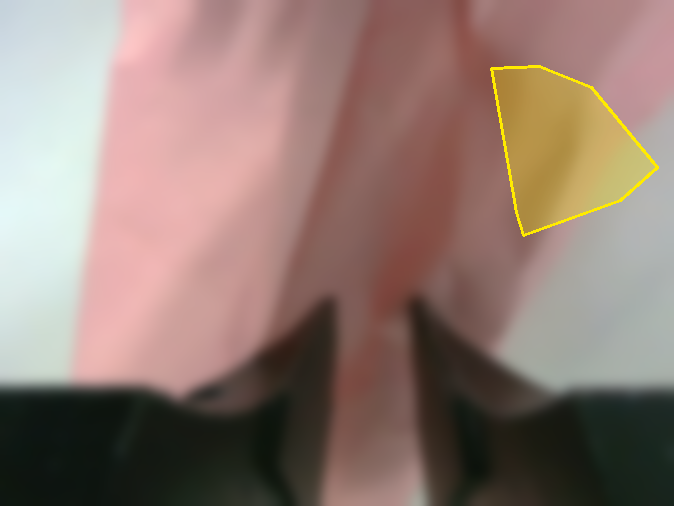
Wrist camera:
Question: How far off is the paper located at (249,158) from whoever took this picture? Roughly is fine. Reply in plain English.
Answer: Seen from the camera, the paper located at (249,158) lies at a depth of 175 mm.

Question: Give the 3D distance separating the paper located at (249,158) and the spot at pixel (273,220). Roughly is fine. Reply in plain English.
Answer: The distance separating the paper located at (249,158) and the spot at pixel (273,220) is roughly 26 mm.

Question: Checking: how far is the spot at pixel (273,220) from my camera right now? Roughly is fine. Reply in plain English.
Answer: The camera's distance to the spot at pixel (273,220) comes out to 171 mm.

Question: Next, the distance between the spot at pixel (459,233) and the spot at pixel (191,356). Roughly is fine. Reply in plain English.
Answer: Measured in 3D, the distance from the spot at pixel (459,233) to the spot at pixel (191,356) is 111 mm.

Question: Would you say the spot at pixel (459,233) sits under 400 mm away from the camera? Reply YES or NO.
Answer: YES.

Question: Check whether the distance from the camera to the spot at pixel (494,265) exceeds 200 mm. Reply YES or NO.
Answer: NO.

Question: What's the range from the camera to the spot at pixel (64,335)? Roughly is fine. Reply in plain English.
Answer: The camera sees the spot at pixel (64,335) at a depth of 195 mm.

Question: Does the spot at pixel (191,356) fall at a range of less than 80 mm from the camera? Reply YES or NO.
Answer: NO.

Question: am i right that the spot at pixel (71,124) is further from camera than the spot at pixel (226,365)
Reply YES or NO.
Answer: YES.

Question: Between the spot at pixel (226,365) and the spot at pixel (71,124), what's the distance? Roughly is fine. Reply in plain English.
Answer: The actual distance between the spot at pixel (226,365) and the spot at pixel (71,124) is close to 124 mm.

